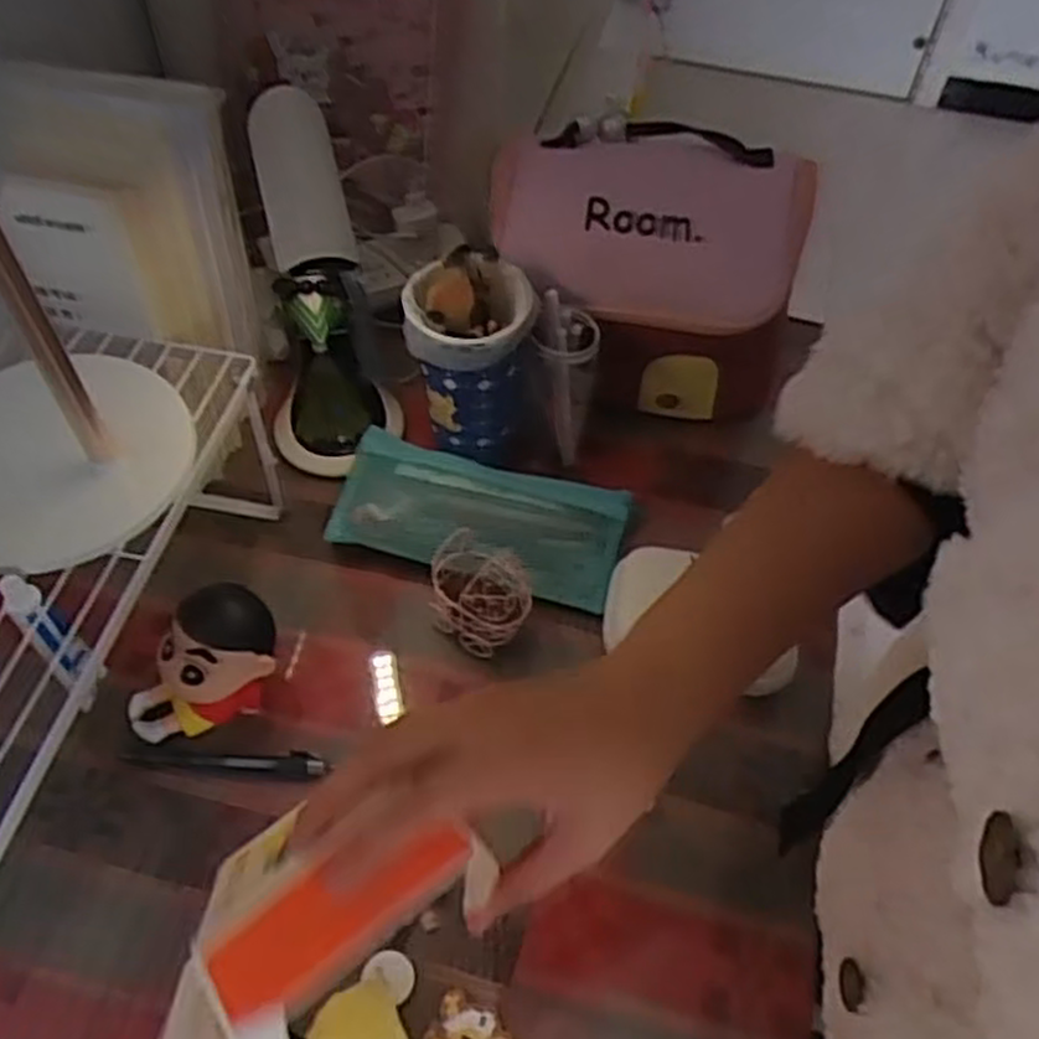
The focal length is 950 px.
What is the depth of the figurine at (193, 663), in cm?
59.1
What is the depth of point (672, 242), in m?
0.648
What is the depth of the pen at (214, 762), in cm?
59.3
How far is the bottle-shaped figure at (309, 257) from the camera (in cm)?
63.9
